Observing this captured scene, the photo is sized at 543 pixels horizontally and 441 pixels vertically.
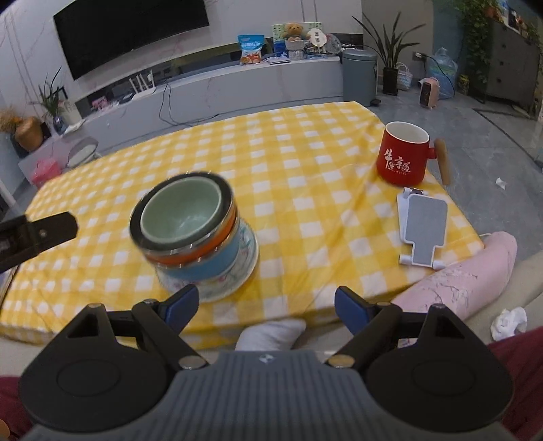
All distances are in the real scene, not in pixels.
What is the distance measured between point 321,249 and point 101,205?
48.8cm

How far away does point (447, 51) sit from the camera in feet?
4.535

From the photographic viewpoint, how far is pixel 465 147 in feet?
3.691

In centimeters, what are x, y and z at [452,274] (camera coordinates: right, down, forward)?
(21.4, 5.4, 23.6)

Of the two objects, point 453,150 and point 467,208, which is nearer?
point 467,208

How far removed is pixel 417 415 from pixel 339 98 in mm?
1956

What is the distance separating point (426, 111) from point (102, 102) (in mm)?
2581

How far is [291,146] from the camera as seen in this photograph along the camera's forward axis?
522 mm

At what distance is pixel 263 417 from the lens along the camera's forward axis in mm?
39

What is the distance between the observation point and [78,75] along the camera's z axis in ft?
4.335

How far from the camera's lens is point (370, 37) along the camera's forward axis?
1.467 meters

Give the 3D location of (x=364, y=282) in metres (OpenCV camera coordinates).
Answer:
(0.119, 0.066, 0.297)

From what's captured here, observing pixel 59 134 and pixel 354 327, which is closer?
pixel 354 327

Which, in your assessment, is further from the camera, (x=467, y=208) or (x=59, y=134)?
(x=59, y=134)

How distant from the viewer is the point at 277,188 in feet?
1.422

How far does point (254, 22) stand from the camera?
139.5 centimetres

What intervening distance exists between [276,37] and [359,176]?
1.708 metres

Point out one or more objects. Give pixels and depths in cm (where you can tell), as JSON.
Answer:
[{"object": "orange band", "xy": [200, 251]}, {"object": "patterned plate", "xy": [234, 277], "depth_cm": 31.2}, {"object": "blue bowl", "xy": [207, 267], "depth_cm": 26.7}]
